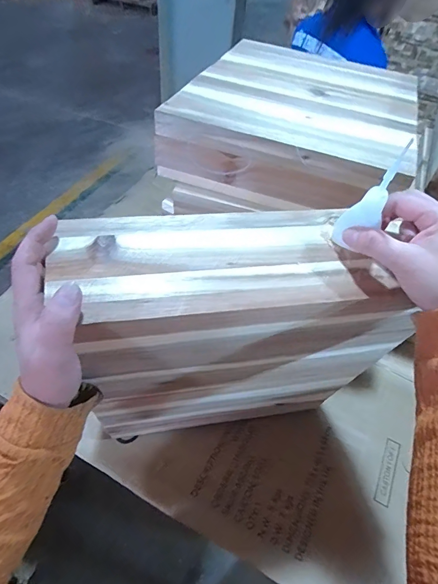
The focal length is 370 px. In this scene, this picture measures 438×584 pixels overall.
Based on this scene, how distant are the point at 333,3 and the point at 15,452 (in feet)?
4.779

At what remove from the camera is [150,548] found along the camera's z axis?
1.117 meters

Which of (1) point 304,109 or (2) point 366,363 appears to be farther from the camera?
(1) point 304,109

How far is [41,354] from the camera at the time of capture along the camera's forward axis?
259 millimetres

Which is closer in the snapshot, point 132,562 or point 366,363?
point 366,363

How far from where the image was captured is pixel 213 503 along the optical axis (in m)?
0.557

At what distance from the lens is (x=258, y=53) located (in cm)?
72.3

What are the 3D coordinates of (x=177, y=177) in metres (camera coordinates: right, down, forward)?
(-0.065, -0.176, 0.576)

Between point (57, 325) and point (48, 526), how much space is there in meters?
1.183

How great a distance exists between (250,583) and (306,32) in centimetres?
179.6

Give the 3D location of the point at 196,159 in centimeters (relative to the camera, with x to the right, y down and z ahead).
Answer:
(-3.3, -19.1, 53.8)

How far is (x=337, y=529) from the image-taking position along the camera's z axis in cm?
53.4

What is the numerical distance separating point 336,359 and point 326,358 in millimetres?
19

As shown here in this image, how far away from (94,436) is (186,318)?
16.76 inches

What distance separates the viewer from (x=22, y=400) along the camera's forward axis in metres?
0.278

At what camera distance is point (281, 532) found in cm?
53.6

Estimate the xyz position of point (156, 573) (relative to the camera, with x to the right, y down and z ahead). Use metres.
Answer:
(-0.185, 0.834, 1.107)

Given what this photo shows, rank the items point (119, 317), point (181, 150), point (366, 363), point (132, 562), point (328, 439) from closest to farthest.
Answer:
point (119, 317) < point (366, 363) < point (181, 150) < point (328, 439) < point (132, 562)

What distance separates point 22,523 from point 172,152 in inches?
18.50

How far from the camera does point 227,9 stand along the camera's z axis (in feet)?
7.112

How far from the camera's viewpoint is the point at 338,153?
0.479 m

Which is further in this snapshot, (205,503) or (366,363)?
(205,503)

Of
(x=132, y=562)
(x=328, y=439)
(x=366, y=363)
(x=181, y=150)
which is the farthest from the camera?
(x=132, y=562)
